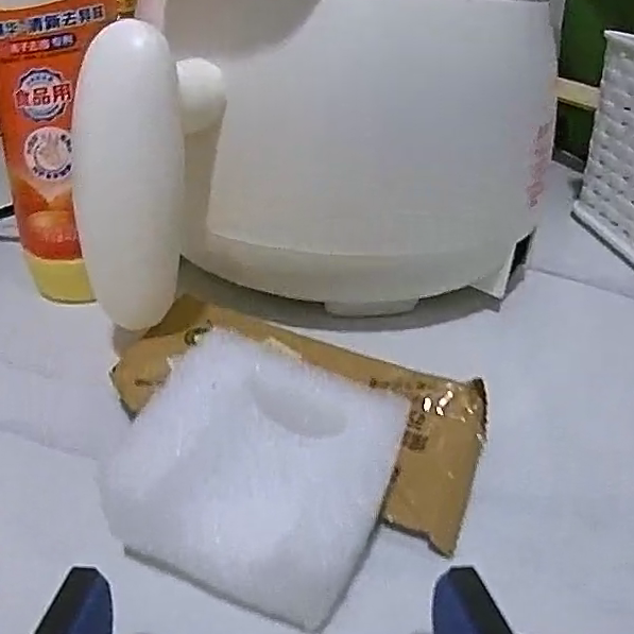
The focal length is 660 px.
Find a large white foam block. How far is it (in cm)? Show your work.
Pixel: (252, 475)
Edge pixels: (133, 424), (375, 521)
Size in the image = sqrt((375 - 133)**2 + (521 - 424)**2) = 261 px
Real size ~ 6.4 cm
Depth = focal length * real size / size in the image = 660 * 6.4 / 261 = 16.2 cm
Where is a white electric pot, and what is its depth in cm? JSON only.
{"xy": [310, 120], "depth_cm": 19.1}
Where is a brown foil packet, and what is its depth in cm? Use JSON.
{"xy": [446, 412], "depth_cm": 20.2}
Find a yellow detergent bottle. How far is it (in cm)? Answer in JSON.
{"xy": [33, 10], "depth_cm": 18.6}
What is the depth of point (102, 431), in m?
0.22
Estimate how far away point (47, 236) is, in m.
0.25
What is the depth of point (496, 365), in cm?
24.0
